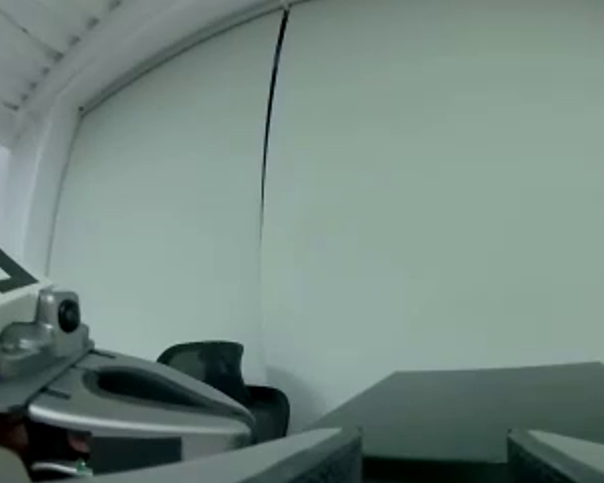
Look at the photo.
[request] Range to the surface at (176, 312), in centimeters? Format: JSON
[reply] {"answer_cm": 128.1}
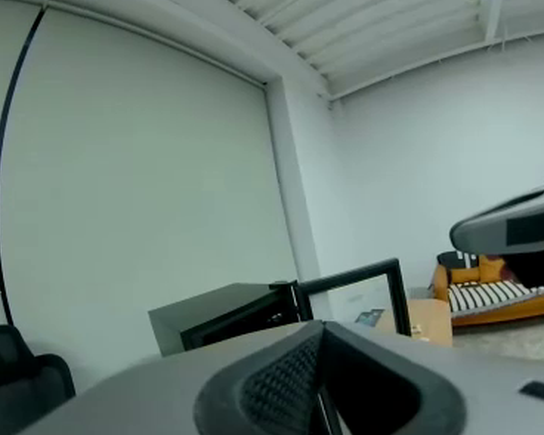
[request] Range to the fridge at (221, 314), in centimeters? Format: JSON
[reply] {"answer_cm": 59.6}
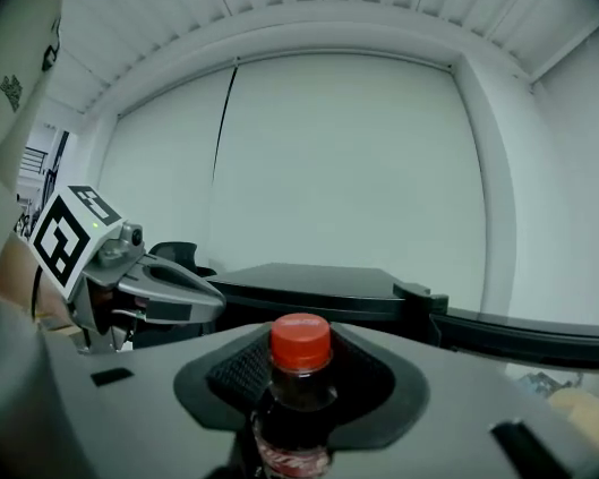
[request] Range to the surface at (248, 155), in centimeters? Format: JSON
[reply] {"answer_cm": 96.7}
